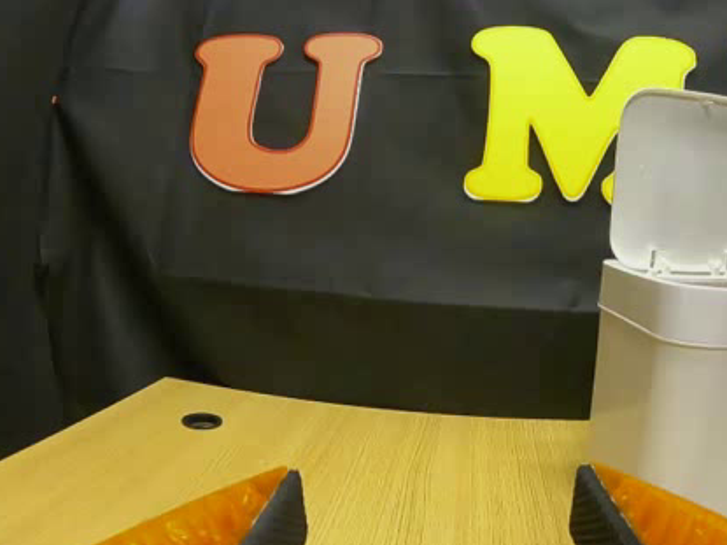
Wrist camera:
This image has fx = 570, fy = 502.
Please tell me the depth of the spot at x=543, y=437 as seen from the camera. [millimetres] No need to be exact. -> 665
Please report the distance between the lens and the spot at x=137, y=90. [millimetres] No need to be exact. -> 814
Quick one: depth of the spot at x=638, y=79, in millimetres? No need to be exact. -> 727
Say the depth of the spot at x=414, y=188. [millimetres] No need to be exact. -> 781
From the camera, how far is the spot at x=573, y=407, in millimetres? No need to be exact. -> 732
How far is the spot at x=135, y=148 from where the picture was taken, in millimetres? No need to be exact. -> 820
